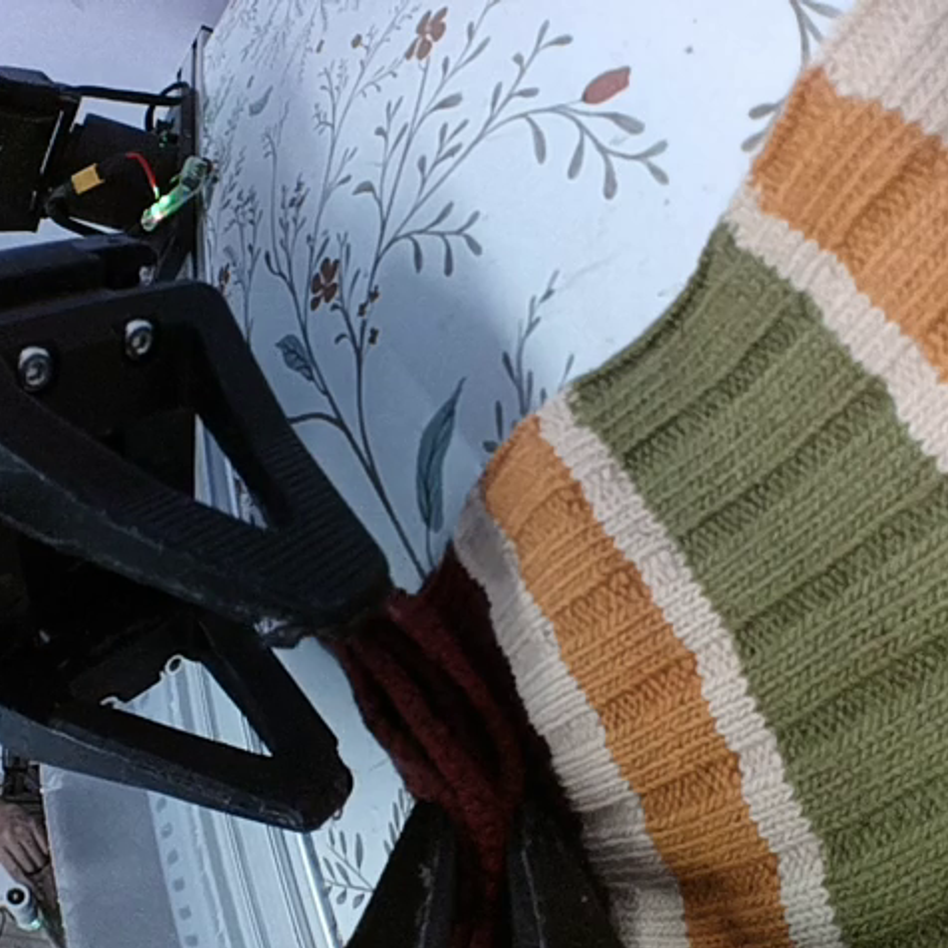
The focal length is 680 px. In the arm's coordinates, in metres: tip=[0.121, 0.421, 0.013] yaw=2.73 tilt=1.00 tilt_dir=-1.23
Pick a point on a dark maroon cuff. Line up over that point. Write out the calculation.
Dark maroon cuff: at (431, 698)
Going straight down, the gripper lands at: (482, 820)
Gap right in the image ≈ 0.001 m
Gap up in the image ≈ 0.021 m
Image right, in the arm's axes = (cos(yaw), sin(yaw)) = (cos(2.73), sin(2.73)) = (-0.916, 0.400)
Image up, in the arm's axes = (-sin(yaw), cos(yaw)) = (-0.400, -0.916)
Move = gap right × image right + gap up × image up = 0.001 × (-0.916, 0.400) + 0.021 × (-0.400, -0.916) = (-0.009, -0.019) m
New position = tip + move = (0.121, 0.421) + (-0.009, -0.019) = (0.112, 0.402) m
Length of the move = √((-0.009)² + (-0.019)²) = 0.021 m
Already lined up (within 0.02 m)? 0.021 ≥ 0.02, so no
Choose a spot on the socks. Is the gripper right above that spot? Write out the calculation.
Socks: at (829, 500)
Going straight down, the gripper lands at: (482, 820)
Gap right in the image ≈ 0.055 m
Gap up in the image ≈ 0.041 m
Image right, in the arm's axes = (cos(yaw), sin(yaw)) = (cos(2.73), sin(2.73)) = (-0.916, 0.400)
Image up, in the arm's axes = (-sin(yaw), cos(yaw)) = (-0.400, -0.916)
Move = gap right × image right + gap up × image up = 0.055 × (-0.916, 0.400) + 0.041 × (-0.400, -0.916) = (-0.067, -0.016) m
New position = tip + move = (0.121, 0.421) + (-0.067, -0.016) = (0.054, 0.405) m
Length of the move = √((-0.067)² + (-0.016)²) = 0.069 m
Lined up (within 0.02 m)? 0.069 ≥ 0.02, so no
